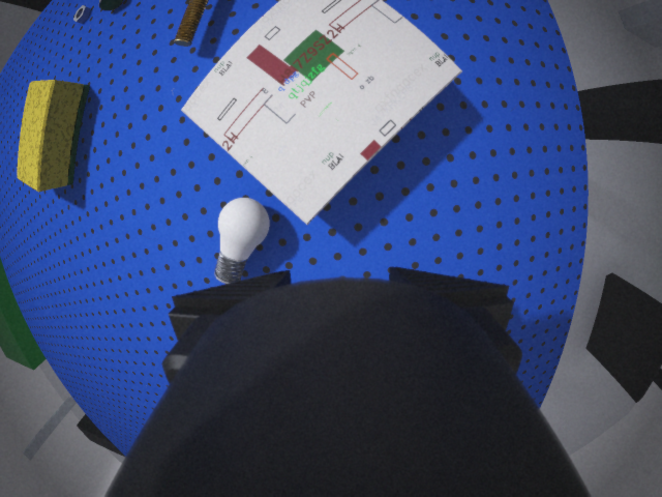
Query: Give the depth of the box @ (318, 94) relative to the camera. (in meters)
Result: 0.101
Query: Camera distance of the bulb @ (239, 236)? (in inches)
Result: 5.0
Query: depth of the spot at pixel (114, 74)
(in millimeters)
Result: 120
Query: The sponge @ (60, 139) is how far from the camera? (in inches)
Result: 4.5
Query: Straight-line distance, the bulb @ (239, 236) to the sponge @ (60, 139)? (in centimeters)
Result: 18.1
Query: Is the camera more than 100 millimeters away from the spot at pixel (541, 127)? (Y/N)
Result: Y
